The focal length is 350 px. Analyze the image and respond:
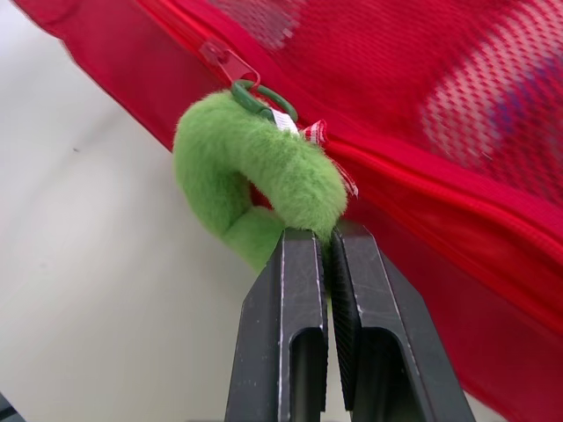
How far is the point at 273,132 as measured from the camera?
9.1 cm

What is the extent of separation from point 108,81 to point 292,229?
126 millimetres

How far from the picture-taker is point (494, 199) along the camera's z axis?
0.278ft

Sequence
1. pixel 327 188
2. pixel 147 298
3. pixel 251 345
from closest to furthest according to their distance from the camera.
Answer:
pixel 251 345
pixel 327 188
pixel 147 298

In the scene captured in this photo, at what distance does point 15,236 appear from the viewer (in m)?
0.16

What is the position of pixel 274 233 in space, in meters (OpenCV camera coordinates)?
(-0.002, 0.006, 0.099)

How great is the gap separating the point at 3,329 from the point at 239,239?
0.12 meters

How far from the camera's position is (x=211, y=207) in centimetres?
10.7

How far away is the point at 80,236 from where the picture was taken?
0.15 metres

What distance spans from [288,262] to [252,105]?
0.05 meters

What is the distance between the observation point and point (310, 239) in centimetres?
7.8

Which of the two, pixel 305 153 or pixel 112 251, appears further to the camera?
pixel 112 251

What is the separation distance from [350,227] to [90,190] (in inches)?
5.17

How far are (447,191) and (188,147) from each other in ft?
0.24

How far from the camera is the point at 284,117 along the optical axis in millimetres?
96

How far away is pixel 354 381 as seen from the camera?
64 mm

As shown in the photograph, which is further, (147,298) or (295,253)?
(147,298)

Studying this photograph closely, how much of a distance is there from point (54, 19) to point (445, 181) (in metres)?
0.19

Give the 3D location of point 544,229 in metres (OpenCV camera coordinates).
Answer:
(0.061, 0.004, 0.080)

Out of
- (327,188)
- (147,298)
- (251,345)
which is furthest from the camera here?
(147,298)

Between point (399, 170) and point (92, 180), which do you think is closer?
point (399, 170)

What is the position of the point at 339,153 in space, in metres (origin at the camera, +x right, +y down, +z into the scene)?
(0.017, -0.018, 0.105)

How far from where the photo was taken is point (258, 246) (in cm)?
10.2
